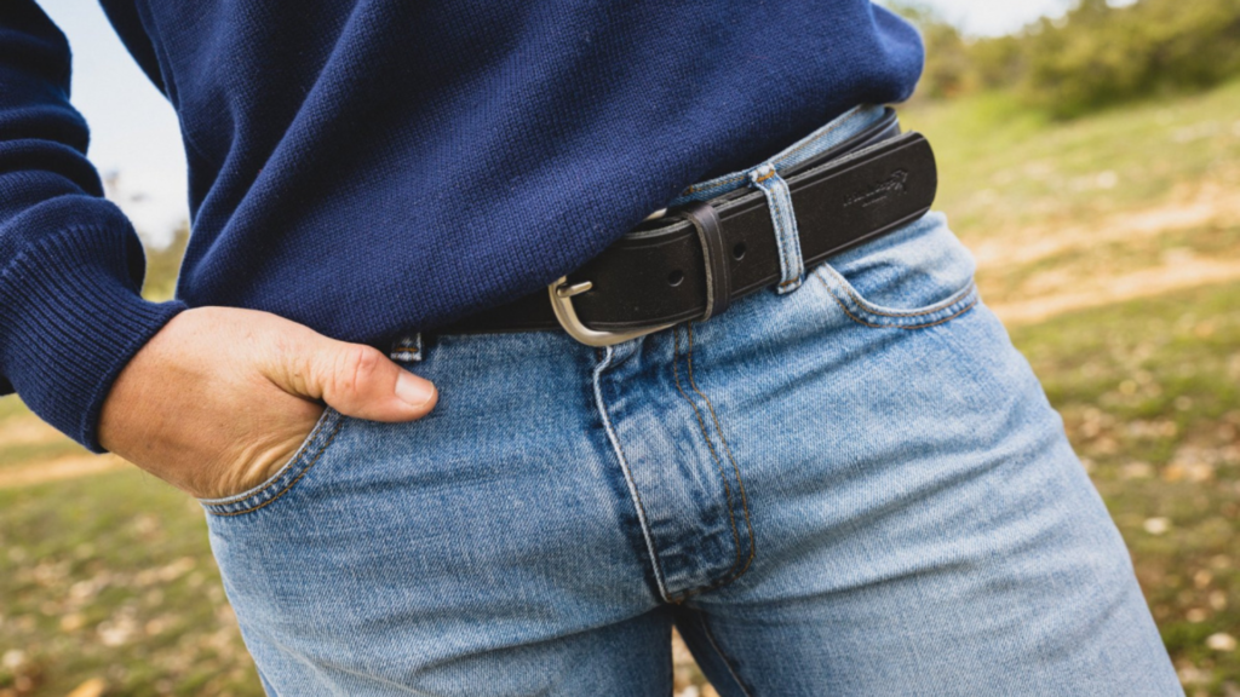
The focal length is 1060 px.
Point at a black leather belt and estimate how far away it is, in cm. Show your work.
Pixel: (729, 243)
Endpoints: (435, 333), (934, 161)
Span in pixels = √((934 - 435)² + (333 - 161)²) = 528 px
Actual span ≈ 22.2 cm
Distance = focal length · actual span / span in pixels = 1060 · 22.2 / 528 = 44.6 cm
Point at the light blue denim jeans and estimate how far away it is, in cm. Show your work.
Pixel: (710, 511)
Endpoints: (211, 541), (1089, 482)
Span in pixels = √((1089 - 211)² + (541 - 482)²) = 880 px
Actual span ≈ 37.5 cm
Distance = focal length · actual span / span in pixels = 1060 · 37.5 / 880 = 45.2 cm
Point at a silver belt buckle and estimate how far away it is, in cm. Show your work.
Pixel: (575, 322)
Endpoints: (564, 329), (666, 213)
Span in pixels = √((666 - 564)² + (329 - 213)²) = 154 px
Actual span ≈ 6.4 cm
Distance = focal length · actual span / span in pixels = 1060 · 6.4 / 154 = 44.1 cm
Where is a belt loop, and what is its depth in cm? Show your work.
Pixel: (781, 225)
Endpoints: (767, 162), (796, 288)
Span in pixels = √((796 - 767)² + (288 - 162)²) = 129 px
Actual span ≈ 5.5 cm
Distance = focal length · actual span / span in pixels = 1060 · 5.5 / 129 = 45.2 cm
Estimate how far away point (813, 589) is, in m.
0.452
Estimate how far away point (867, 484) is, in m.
0.452
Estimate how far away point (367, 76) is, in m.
0.444
